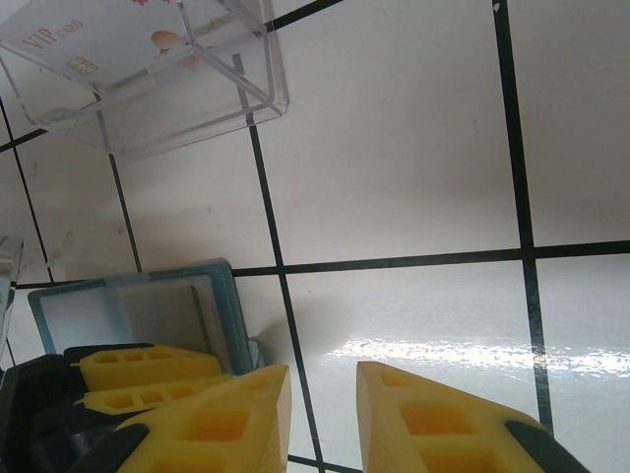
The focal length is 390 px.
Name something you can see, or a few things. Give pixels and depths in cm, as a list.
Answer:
- card holder (223, 296): 19.2 cm

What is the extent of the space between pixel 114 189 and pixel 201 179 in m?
0.068

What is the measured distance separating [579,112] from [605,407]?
0.095 metres

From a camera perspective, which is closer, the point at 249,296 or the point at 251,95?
the point at 251,95

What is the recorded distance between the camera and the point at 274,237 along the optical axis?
175 millimetres

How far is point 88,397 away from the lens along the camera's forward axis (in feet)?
0.470

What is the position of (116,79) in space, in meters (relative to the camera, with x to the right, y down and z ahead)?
(-0.091, -0.074, 0.178)

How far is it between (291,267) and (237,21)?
3.95 inches

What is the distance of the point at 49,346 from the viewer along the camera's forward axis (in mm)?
280

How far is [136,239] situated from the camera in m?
0.222

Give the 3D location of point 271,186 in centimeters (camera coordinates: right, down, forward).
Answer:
(-1.9, -2.4, 17.0)

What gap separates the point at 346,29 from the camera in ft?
0.462

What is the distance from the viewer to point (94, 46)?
0.155 meters

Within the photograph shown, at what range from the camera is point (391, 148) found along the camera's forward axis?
0.142 metres

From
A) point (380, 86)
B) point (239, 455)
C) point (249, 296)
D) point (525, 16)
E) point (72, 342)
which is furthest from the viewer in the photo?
point (72, 342)

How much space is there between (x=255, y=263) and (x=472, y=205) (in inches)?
3.90

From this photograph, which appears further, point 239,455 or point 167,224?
point 167,224

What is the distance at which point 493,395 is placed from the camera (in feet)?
0.470
